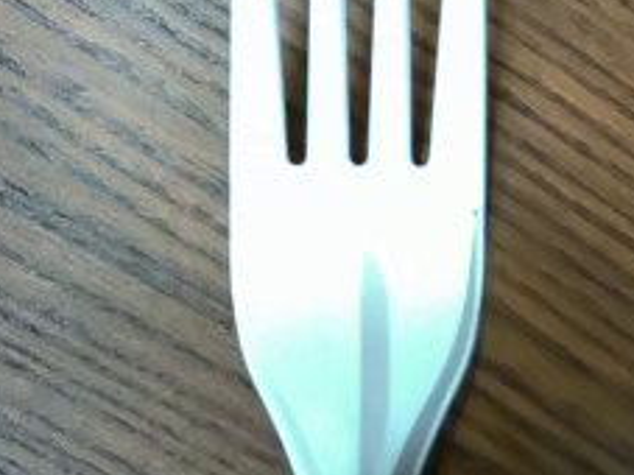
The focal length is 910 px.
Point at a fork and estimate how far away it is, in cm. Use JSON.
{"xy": [358, 236], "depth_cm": 9.7}
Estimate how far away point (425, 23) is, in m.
0.099
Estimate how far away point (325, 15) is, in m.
0.097
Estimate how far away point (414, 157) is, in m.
0.099
